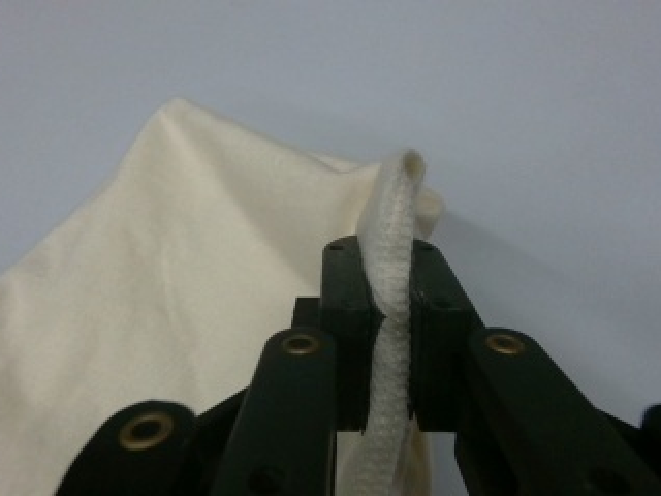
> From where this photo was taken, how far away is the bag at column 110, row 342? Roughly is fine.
Approximately 14 cm
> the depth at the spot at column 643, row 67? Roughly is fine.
Approximately 17 cm
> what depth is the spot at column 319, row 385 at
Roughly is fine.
Approximately 6 cm
